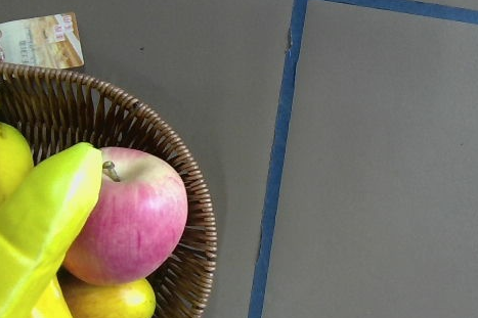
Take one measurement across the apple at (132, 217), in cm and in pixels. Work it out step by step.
Physical size ≈ 7.9 cm
Endpoints: (111, 284), (153, 155)
Apparent size = sqrt((153 - 111)^2 + (284 - 155)^2) = 136 px
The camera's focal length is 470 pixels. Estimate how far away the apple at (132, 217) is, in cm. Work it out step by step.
Depth = focal length * physical size / apparent size = 470 * 7.9 / 136 = 27.3 cm
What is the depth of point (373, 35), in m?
0.35
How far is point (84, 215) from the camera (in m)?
0.23
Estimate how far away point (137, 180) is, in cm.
27.1
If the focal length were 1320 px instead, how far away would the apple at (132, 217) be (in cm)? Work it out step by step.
Depth = focal length * physical size / apparent size = 1320 * 7.9 / 136 = 76.7 cm
